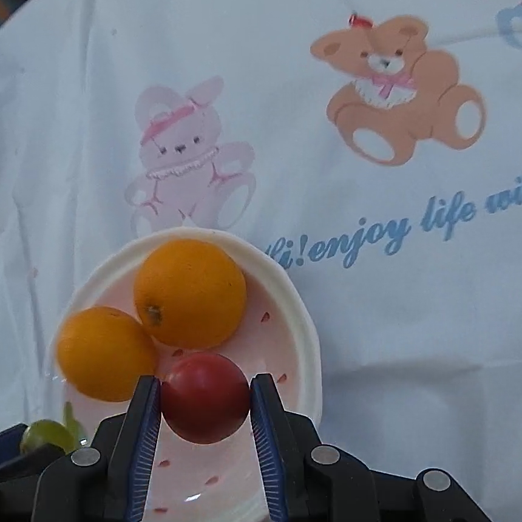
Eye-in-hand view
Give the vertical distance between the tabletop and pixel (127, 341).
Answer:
about 3.4cm
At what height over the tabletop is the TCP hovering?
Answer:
about 7.3cm
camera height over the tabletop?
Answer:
about 19.0cm
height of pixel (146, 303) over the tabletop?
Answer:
about 4.3cm
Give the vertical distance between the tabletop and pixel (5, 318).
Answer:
about 2.3cm
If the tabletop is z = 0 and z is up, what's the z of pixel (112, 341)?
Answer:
about 4.1cm
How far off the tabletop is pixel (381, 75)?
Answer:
about 0.0cm
